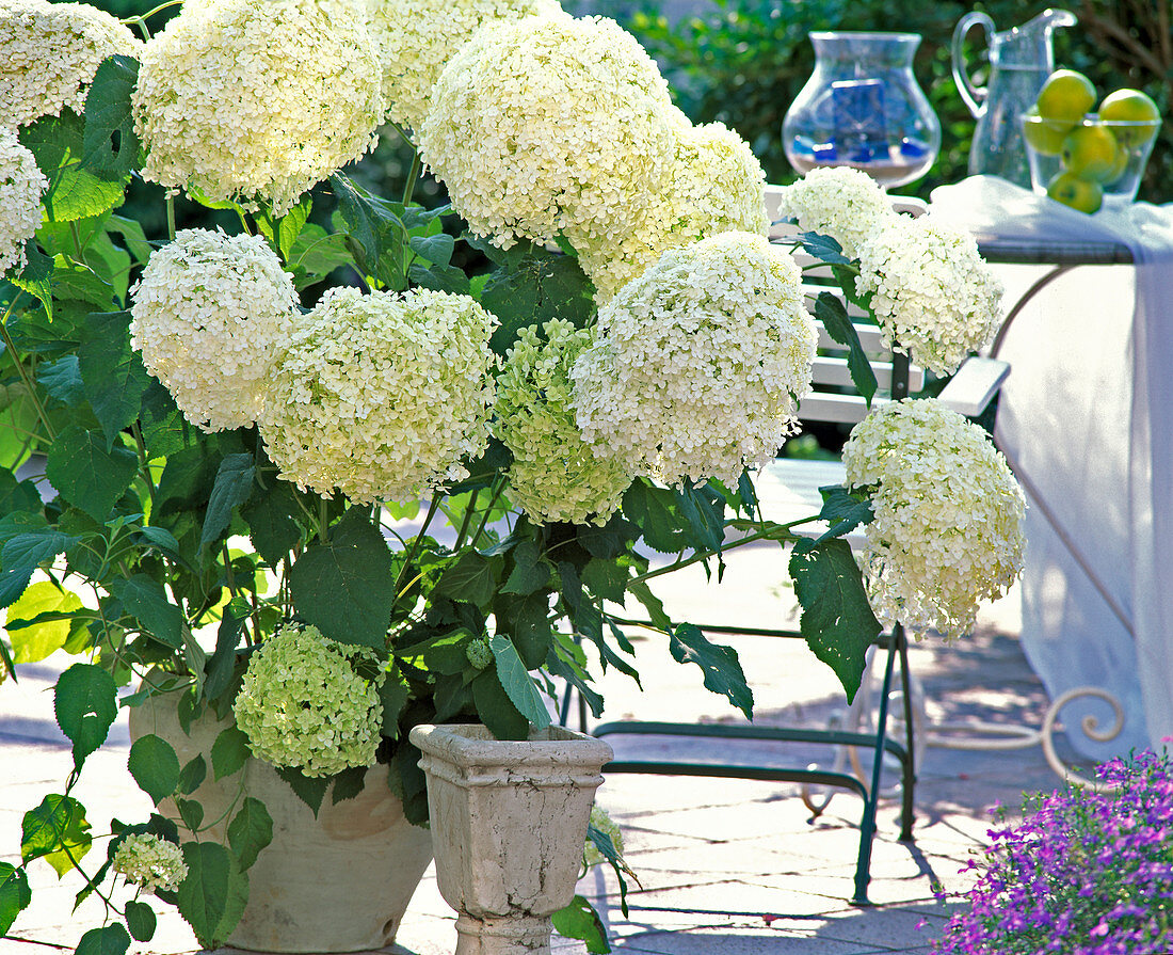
Between the green hydrangea flower head at <552, 432> and the glass bowl, the one closer to the camera is the green hydrangea flower head.
For the glass bowl, the width is eighteen centimetres.
A ruler laid along the green hydrangea flower head at <552, 432> would read about seventeen centimetres.
Tip to tip, the green leaf at <834, 608> measures about fourteen centimetres.
Comparing the green leaf at <834, 608> with the glass pitcher at <1005, 90>, the object at greater depth is the glass pitcher.
The true width of the white hydrangea flower head at <549, 129> is twenty-one centimetres.
The distance of the white hydrangea flower head at <549, 129> from the green hydrangea flower head at <552, 432> is about twenty-five centimetres.
Judging from the image, the glass pitcher at <1005, 90> is about twenty-three centimetres long.
